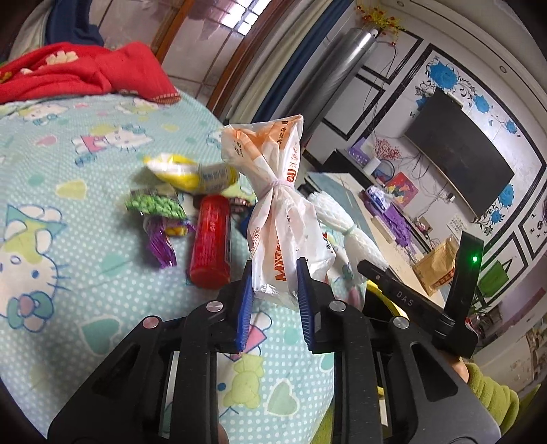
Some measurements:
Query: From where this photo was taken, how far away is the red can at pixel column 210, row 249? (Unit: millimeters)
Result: Looks like 162 mm.
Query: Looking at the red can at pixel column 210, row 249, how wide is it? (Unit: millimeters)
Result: It's about 31 mm across.
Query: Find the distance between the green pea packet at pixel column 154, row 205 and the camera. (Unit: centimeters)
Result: 14.0 cm from the camera.
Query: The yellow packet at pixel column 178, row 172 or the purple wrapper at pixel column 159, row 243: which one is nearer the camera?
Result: It's the purple wrapper.
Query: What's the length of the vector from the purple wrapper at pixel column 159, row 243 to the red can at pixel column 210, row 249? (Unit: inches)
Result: 1.8 in
